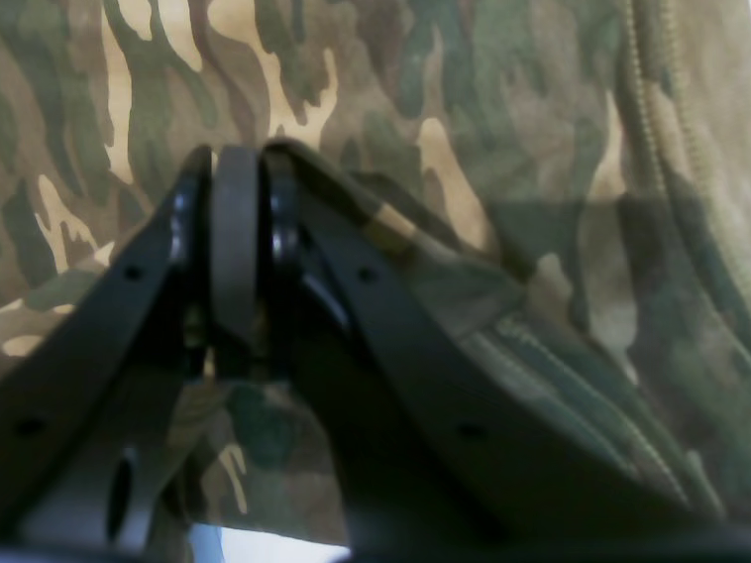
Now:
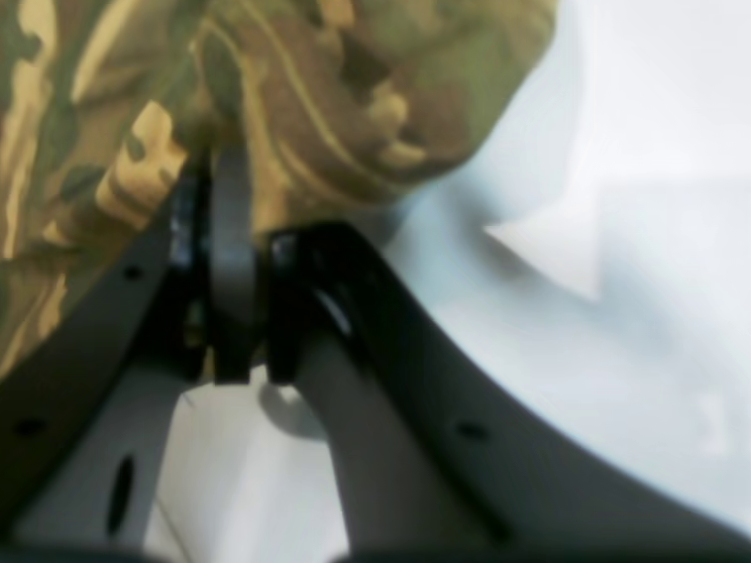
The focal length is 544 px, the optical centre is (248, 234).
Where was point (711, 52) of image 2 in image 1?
out of view
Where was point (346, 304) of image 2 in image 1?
on the gripper
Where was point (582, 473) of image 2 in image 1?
on the gripper
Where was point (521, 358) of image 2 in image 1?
out of view
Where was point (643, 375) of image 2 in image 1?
out of view
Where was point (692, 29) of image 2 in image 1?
out of view
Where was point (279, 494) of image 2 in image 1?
out of view
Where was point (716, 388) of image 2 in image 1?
out of view
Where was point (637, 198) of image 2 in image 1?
out of view
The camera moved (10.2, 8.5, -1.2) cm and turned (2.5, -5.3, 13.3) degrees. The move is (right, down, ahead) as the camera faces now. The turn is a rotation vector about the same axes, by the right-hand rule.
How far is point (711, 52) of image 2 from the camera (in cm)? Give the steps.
Same point in image 1: out of view, so can't triangulate
Estimated depth: about 11.3 cm
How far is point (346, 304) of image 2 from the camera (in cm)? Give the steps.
Same point in image 1: it moves with the camera, so can't triangulate
Estimated depth: about 7.9 cm
